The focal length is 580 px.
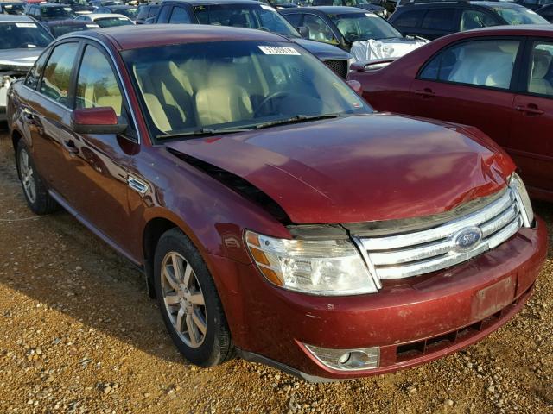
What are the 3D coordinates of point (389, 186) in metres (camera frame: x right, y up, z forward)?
(0.49, 0.09, 2.53)

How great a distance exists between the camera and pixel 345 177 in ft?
8.50

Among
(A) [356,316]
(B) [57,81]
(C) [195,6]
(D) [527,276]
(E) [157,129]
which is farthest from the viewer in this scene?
(C) [195,6]

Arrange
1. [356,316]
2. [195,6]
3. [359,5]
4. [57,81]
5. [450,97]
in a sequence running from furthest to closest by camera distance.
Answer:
[359,5]
[195,6]
[450,97]
[57,81]
[356,316]

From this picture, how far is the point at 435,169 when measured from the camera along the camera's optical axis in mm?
2691

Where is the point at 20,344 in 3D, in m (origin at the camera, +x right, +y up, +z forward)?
(-1.44, -0.77, 3.27)

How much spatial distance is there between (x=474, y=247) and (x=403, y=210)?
1.34ft

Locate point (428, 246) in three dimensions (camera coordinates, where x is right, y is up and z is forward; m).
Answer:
(0.64, -0.17, 2.46)

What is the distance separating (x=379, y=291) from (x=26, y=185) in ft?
13.4

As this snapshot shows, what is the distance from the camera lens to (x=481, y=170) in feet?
9.22

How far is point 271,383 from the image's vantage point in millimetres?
2910

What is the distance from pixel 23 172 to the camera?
537cm

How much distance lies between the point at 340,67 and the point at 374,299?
6.77 meters

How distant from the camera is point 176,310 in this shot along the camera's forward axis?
3143 mm

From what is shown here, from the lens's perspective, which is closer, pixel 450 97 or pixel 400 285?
pixel 400 285

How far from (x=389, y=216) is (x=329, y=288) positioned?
0.39 m

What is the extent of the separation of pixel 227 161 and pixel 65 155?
1.81 metres

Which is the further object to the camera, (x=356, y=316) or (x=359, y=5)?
(x=359, y=5)

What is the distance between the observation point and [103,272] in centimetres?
409

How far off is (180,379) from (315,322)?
3.25 feet

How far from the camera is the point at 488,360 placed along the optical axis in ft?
9.87

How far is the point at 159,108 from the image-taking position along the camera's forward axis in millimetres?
3338

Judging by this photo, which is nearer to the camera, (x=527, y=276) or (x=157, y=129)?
(x=527, y=276)
